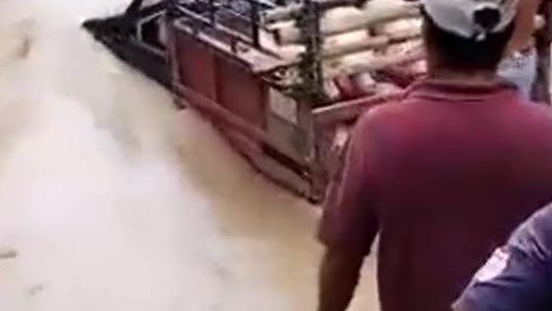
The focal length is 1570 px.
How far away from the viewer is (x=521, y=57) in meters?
6.93

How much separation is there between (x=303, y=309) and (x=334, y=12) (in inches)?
77.9

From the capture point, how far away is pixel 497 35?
3146mm

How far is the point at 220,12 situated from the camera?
10.1 metres

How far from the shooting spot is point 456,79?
3189 millimetres

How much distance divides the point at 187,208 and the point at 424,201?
6.44m

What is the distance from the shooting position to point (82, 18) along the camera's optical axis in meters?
13.8

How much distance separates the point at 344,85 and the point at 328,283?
18.0ft

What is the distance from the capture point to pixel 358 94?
28.9 feet

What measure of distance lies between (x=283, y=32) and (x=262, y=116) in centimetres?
51

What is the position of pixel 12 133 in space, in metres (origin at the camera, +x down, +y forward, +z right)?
(-0.15, 11.02, -1.86)

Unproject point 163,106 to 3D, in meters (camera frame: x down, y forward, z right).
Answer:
(-0.34, 11.03, -0.79)

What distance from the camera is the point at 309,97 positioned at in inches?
341

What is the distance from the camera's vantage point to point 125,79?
1179 cm

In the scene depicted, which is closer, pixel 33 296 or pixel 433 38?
pixel 433 38

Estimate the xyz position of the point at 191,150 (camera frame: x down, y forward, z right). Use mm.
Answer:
(-30, 10316, -554)

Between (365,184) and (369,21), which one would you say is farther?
(369,21)

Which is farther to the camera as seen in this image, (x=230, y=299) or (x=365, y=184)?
(x=230, y=299)

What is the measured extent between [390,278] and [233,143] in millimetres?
6728

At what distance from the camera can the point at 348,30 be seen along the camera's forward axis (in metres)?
9.10

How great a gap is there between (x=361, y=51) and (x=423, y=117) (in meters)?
5.84
